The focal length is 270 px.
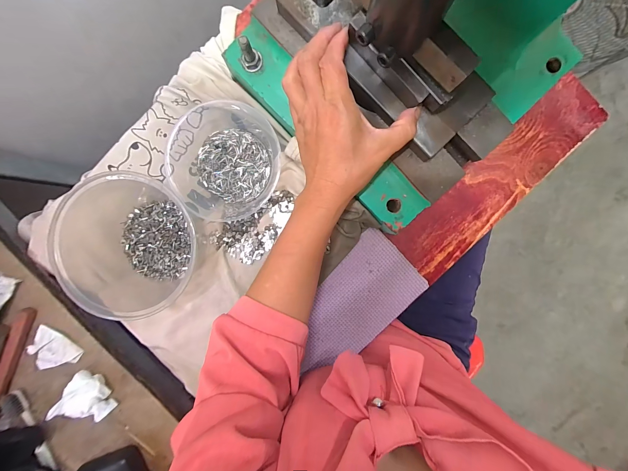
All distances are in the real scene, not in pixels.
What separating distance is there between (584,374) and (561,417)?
0.654ft

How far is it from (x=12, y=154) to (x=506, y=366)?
4.948 feet

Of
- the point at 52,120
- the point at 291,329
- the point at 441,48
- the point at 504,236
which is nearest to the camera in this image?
the point at 441,48

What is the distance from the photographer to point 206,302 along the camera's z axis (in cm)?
33.5

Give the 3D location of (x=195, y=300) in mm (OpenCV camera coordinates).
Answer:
(-144, 78, 330)

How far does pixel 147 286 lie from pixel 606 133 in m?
1.583

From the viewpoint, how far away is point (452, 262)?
0.347 m

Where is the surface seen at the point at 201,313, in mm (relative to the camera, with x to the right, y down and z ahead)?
(-139, 97, 338)

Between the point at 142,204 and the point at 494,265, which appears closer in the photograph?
the point at 142,204

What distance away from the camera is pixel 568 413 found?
1.112 metres

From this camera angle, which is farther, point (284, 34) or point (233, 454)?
point (284, 34)

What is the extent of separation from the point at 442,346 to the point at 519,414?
1083 mm

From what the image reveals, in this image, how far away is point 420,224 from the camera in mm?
346

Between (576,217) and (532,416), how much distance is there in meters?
0.826

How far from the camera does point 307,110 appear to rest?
235mm

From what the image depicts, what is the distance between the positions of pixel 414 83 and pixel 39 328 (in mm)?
450

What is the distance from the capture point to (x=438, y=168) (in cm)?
27.0

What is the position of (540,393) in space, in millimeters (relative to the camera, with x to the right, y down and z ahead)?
(920, 640, 1106)

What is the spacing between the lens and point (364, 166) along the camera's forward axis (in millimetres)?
233

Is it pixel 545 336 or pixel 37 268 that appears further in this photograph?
pixel 545 336

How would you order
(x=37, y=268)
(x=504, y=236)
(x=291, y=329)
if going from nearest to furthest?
(x=291, y=329) → (x=37, y=268) → (x=504, y=236)

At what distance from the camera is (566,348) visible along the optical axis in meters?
1.101

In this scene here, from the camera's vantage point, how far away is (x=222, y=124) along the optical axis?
12.90 inches
